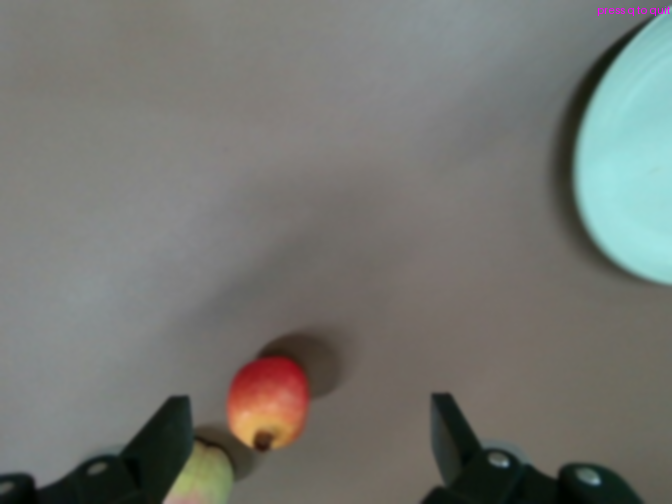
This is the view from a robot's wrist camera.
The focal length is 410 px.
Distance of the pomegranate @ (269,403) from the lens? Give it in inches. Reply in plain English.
About 14.1 inches.
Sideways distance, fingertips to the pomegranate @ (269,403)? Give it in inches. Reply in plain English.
I'd say 1.9 inches left.
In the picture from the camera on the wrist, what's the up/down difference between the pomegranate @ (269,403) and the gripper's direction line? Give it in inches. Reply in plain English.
Jog 3.7 inches down.
